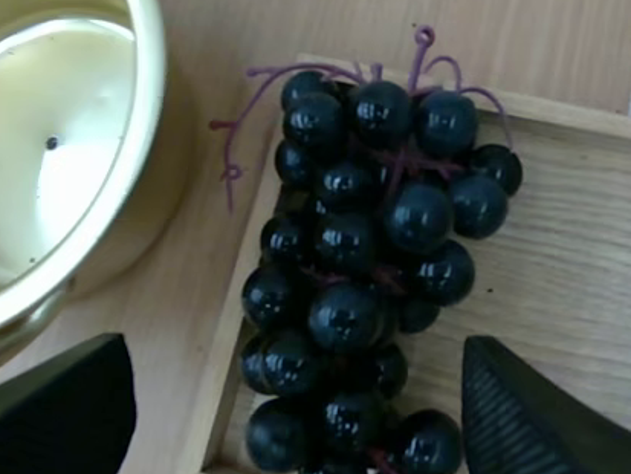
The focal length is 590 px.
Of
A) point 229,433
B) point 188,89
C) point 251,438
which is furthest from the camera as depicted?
point 188,89

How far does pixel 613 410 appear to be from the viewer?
0.193 metres

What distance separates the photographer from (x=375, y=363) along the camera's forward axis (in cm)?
18.8

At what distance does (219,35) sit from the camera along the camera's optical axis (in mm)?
258

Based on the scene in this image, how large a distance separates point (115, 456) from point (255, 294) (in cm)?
7.5

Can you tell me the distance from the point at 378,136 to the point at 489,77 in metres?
0.075

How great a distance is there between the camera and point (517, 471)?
0.280ft

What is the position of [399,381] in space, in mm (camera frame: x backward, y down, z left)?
(-194, 47, -28)

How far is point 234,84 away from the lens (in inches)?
9.96

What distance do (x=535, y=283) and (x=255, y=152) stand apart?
122 millimetres

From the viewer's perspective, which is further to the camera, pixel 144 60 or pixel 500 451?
pixel 144 60

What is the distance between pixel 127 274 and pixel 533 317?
0.529 feet

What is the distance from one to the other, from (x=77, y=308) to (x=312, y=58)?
0.141 m

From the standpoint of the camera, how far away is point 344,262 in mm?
174

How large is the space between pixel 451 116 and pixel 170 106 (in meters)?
0.103

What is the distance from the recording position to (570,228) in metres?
0.203

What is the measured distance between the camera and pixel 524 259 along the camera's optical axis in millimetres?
206

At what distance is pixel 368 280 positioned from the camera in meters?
0.183

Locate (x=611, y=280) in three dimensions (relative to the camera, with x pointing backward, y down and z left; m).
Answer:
(-0.198, 0.015, -0.103)

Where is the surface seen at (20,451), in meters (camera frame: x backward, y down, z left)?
(-0.086, 0.029, 0.040)

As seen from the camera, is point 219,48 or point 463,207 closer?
point 463,207

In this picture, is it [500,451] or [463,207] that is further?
[463,207]

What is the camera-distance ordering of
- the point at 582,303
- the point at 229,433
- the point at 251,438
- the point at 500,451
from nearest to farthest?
the point at 500,451, the point at 251,438, the point at 582,303, the point at 229,433
